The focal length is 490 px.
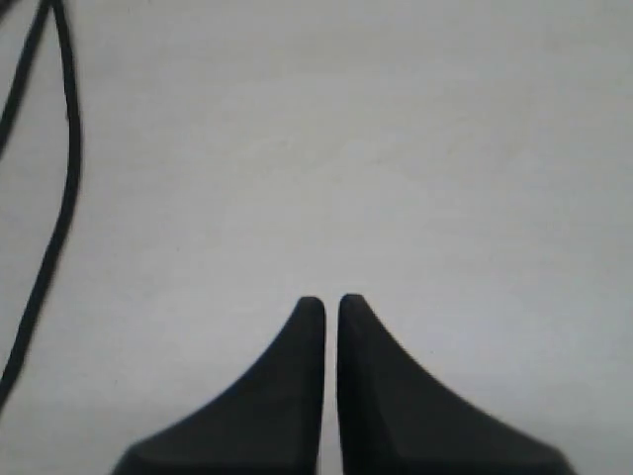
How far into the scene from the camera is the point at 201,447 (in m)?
0.055

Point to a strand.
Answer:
(73, 168)

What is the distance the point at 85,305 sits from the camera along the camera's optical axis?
270 mm

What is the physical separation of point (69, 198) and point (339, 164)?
0.538ft

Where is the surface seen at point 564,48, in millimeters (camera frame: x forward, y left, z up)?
(305, -154, 105)

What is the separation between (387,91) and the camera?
305 mm

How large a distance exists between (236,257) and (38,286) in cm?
11.3

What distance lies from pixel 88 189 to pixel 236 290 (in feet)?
0.379

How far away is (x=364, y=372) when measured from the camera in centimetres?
8.0

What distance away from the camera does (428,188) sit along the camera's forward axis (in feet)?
0.907

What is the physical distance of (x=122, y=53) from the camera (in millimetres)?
339

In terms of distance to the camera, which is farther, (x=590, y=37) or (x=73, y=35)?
(x=73, y=35)

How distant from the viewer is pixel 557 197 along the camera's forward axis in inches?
10.50

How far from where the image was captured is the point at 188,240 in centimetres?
27.9

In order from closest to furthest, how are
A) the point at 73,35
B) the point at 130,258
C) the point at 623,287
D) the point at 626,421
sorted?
the point at 626,421
the point at 623,287
the point at 130,258
the point at 73,35

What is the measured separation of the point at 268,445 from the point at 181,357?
0.702 ft

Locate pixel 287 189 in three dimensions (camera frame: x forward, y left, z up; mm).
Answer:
(285, 16, 17)

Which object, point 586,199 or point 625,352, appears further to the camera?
point 586,199
